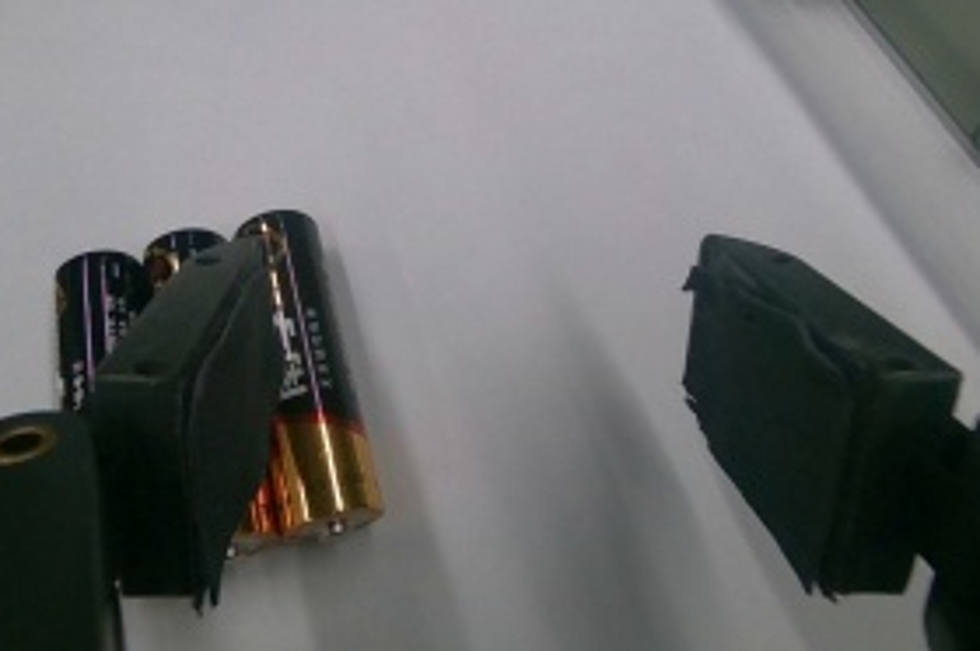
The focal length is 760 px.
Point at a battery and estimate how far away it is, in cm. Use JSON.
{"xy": [327, 484], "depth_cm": 10.2}
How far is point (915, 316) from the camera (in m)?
0.123
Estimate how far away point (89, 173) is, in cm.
14.5
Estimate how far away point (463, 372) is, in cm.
12.2
